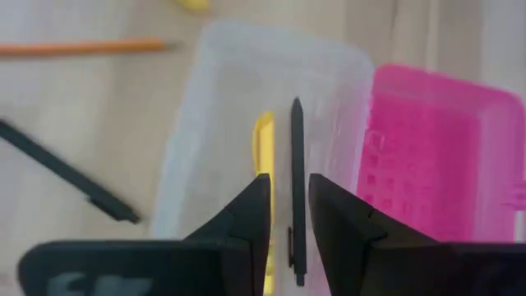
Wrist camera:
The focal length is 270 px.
**Is the yellow highlighter seen at (264, 127) on the right-hand or left-hand side of the black pen seen at (103, 200) in this picture?**
right

**Would the fingertips stop short of being level with the yellow highlighter seen at (264, 127) if the gripper moved 70 millimeters the way it points?**
yes

**Down or up: in the picture, where is the black pen seen at (103, 200) compared with the yellow highlighter seen at (264, 127)?**
down

